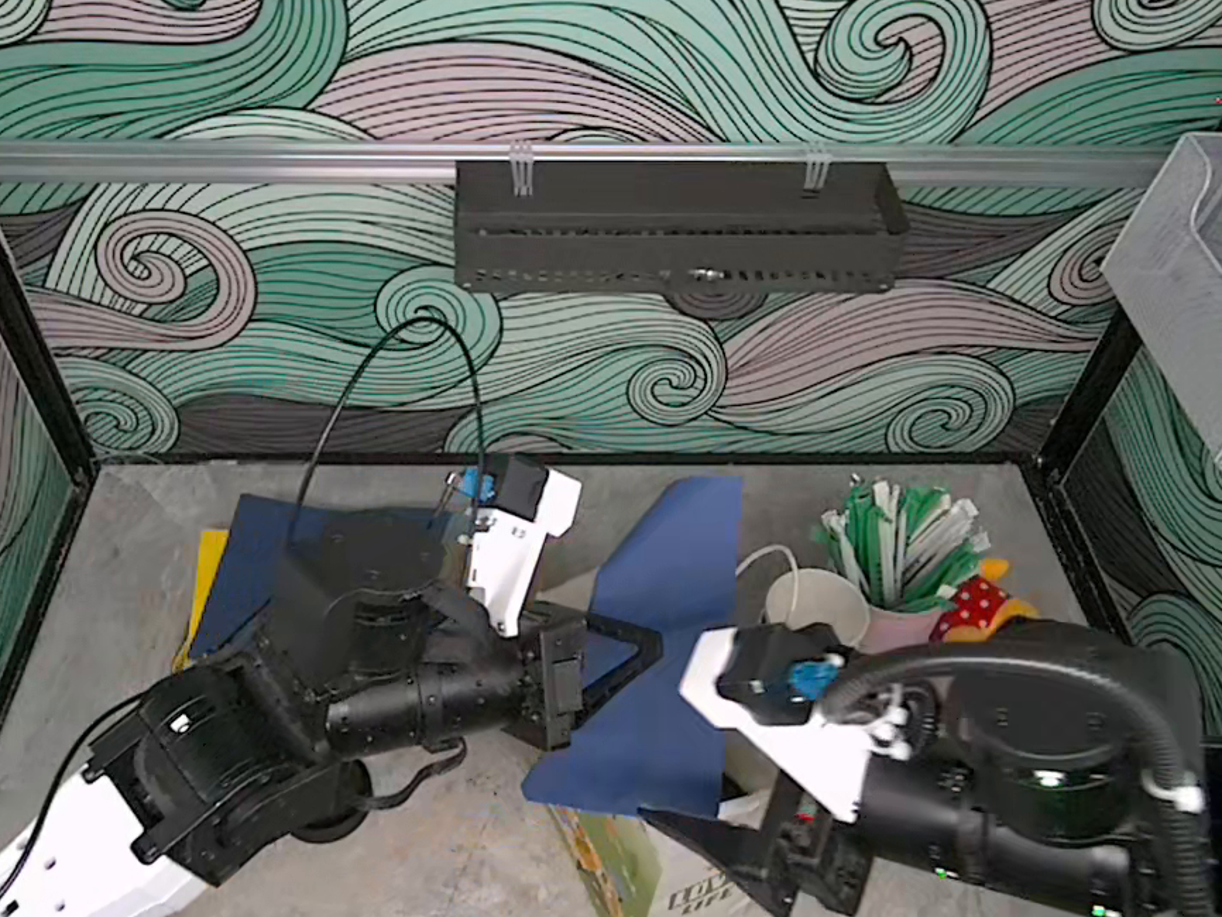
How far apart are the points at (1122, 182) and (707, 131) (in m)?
0.40
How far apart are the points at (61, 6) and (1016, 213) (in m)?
0.91
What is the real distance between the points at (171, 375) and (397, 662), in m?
0.83
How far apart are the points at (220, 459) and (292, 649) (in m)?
0.89
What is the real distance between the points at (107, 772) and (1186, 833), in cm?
40.7
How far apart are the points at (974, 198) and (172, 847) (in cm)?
96.4
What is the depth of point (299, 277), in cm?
109.7
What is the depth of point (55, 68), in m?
0.92
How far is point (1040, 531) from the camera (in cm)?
118.0
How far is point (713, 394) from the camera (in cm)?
121.9
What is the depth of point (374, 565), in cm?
43.3
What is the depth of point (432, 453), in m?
1.27
